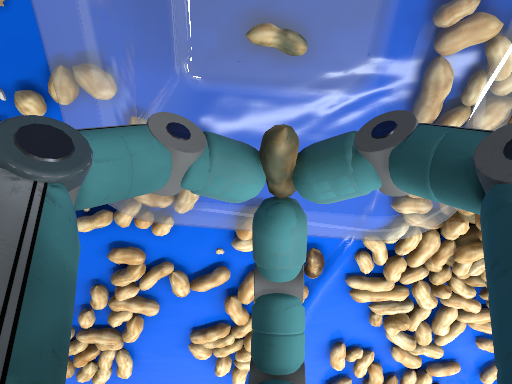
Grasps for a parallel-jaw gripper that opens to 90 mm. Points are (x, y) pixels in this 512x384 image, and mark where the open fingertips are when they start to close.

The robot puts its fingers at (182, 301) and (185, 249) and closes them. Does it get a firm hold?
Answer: Yes

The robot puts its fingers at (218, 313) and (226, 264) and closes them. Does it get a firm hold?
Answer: No

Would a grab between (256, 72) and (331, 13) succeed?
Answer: Yes

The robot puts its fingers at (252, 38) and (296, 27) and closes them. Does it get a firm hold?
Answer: No

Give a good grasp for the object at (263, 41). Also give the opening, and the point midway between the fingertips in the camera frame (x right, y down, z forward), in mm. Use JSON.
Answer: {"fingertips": [[268, 60], [287, 4]], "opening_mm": 35, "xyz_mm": [13, -97, 245]}

